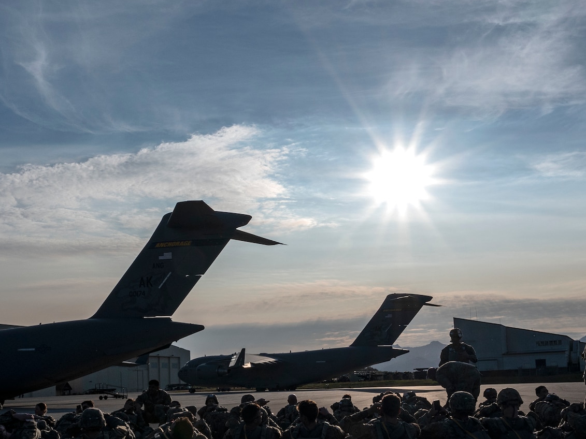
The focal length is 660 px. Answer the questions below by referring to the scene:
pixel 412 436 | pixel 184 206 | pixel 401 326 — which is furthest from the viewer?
pixel 401 326

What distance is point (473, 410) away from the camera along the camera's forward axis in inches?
402

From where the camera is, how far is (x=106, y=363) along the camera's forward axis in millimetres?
23472

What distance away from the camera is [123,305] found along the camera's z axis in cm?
2376

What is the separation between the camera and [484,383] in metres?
49.3

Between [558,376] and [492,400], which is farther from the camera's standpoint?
[558,376]

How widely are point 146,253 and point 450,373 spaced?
1342 centimetres

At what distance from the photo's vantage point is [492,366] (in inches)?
3009

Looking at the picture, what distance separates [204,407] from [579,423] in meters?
7.01

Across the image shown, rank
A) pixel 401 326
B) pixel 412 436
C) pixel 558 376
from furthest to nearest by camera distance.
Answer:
pixel 558 376 > pixel 401 326 > pixel 412 436

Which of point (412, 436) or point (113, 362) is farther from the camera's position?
point (113, 362)

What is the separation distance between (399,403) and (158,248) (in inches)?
622

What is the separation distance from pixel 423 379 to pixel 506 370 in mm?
11287

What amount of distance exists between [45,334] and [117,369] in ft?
150

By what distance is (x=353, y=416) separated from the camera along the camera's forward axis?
10.1m

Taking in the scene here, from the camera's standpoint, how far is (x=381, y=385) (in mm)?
52971

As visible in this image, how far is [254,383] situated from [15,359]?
748 inches

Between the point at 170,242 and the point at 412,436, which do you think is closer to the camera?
the point at 412,436

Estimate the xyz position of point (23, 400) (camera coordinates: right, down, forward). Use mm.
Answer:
(-18830, 12674, 43851)

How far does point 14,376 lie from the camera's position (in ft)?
77.3

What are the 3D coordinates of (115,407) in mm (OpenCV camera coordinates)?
(-7959, 8472, 28559)

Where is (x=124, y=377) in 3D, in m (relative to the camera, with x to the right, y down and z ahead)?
(-17.86, 16.76, 67.50)

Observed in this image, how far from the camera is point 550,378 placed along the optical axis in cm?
5886
